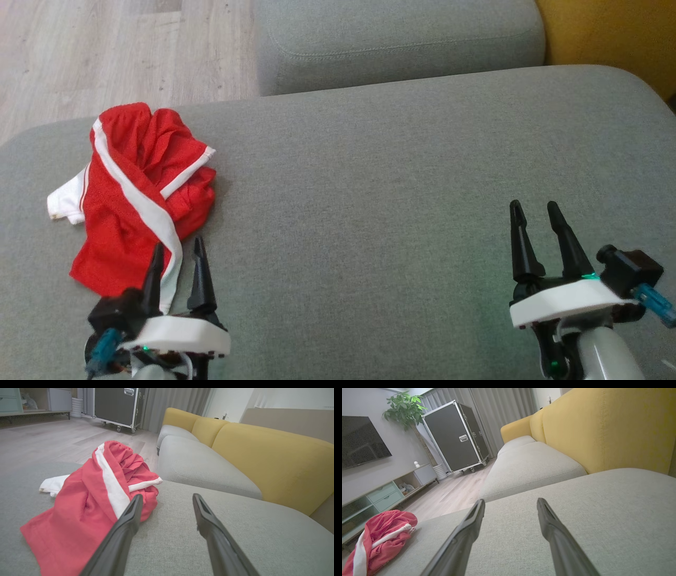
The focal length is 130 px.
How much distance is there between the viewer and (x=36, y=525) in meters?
0.173

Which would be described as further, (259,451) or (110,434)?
(110,434)

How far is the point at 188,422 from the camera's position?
250.2 centimetres

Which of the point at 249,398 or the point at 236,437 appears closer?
the point at 236,437

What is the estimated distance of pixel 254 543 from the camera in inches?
10.62

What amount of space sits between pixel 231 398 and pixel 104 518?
2.510 meters

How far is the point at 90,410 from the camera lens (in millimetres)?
2842

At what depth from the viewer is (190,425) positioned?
251.9cm

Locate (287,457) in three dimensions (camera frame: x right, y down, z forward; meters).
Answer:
(0.643, -0.163, 0.662)

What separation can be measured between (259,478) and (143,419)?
311.3 centimetres

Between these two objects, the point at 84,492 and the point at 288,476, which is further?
the point at 288,476

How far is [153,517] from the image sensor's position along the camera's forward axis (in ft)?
0.841

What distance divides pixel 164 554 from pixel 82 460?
126.8 centimetres

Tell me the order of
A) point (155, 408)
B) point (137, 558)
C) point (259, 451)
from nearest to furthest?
point (137, 558)
point (259, 451)
point (155, 408)

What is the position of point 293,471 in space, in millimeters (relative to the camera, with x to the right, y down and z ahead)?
(640, -84, 620)

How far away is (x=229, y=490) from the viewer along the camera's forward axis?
64.1 cm

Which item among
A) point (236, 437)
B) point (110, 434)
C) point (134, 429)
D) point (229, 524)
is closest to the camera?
point (229, 524)

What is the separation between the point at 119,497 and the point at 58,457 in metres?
1.266

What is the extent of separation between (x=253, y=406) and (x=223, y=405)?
71.5 cm

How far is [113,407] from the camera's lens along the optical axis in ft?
6.902

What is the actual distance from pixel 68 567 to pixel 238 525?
1.098 feet

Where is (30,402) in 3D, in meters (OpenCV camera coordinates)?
(-1.844, -1.159, 1.582)

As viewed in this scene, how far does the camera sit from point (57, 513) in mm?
172
